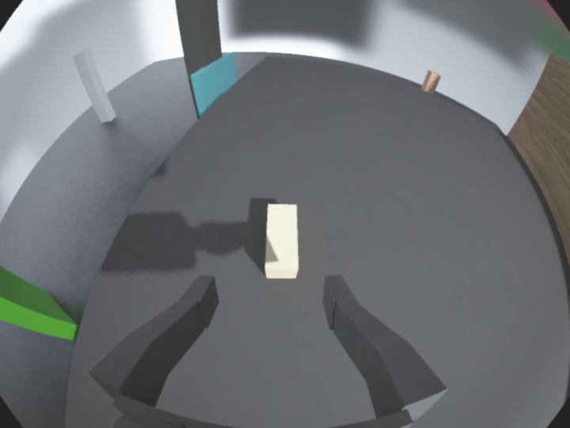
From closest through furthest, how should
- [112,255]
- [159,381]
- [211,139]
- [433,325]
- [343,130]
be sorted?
[159,381], [433,325], [112,255], [211,139], [343,130]

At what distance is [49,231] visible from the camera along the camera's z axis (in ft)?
3.553

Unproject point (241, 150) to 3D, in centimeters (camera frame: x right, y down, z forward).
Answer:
(-6.4, -9.4, 29.6)

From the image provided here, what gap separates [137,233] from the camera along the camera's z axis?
0.214m

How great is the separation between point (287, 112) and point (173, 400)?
449 millimetres

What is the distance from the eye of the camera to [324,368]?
15.0cm

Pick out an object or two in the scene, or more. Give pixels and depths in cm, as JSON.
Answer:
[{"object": "block", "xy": [282, 242], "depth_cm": 18.6}]

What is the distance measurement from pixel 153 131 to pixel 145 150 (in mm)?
322

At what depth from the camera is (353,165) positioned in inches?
11.32

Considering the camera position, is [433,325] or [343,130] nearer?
[433,325]

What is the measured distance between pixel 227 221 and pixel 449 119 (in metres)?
0.651

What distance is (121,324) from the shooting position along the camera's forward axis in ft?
0.503

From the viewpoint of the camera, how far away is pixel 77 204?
1.263 metres

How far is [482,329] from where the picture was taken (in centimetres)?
15.3

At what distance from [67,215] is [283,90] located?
7.115 ft

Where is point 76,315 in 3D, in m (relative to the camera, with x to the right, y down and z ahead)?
(-1.405, 0.680, 0.788)

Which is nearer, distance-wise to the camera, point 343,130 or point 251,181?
point 251,181

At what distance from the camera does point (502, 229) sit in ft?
0.775
